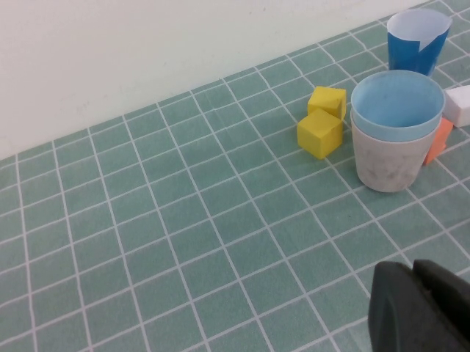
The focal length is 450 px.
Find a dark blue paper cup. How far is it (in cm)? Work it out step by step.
Pixel: (418, 37)
Opposite edges: (387, 35), (443, 44)
Size in the image = √((443 − 387)² + (44 − 35)²) = 57 px
Actual size ≈ 5.0 cm
Depth = focal length × actual size / size in the image = 450 × 5.0 / 57 = 39.5 cm
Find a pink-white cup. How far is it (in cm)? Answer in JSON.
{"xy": [385, 165], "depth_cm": 40.6}
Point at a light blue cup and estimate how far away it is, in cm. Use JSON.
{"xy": [396, 101], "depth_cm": 42.6}
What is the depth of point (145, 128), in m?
0.587
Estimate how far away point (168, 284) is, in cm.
42.6
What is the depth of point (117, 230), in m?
0.481
